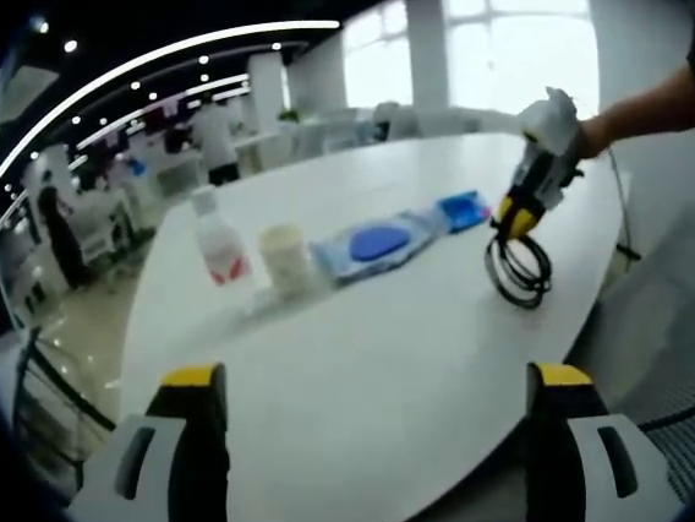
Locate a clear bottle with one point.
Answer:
(219, 243)

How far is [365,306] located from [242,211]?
20.25 inches

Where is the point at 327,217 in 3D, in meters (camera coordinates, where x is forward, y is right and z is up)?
(0.572, -0.045, 0.096)

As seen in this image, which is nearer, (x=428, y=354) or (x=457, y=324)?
(x=428, y=354)

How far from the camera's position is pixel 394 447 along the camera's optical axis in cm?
17.8

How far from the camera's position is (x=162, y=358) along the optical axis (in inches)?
11.01

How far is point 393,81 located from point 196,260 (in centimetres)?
382.8

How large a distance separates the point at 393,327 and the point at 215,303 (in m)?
0.272

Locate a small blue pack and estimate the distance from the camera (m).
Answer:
[464, 208], 0.489 m

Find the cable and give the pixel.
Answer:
(518, 271)

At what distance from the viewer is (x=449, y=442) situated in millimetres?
171

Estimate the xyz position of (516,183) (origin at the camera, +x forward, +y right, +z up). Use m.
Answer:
(0.284, 0.225, 0.105)

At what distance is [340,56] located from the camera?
3709 mm

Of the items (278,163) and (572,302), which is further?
(278,163)

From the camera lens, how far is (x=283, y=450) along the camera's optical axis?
0.185 m

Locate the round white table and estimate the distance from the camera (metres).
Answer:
[375, 363], 0.257 metres

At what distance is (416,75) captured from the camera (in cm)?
267.3

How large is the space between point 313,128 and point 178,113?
1970 millimetres

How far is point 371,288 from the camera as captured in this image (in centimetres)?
35.8

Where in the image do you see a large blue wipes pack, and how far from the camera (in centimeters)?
(381, 243), 43.0 centimeters

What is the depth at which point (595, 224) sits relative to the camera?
41.0cm

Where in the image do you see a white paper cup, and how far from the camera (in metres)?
(285,255), 0.325 metres

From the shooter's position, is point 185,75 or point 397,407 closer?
point 397,407
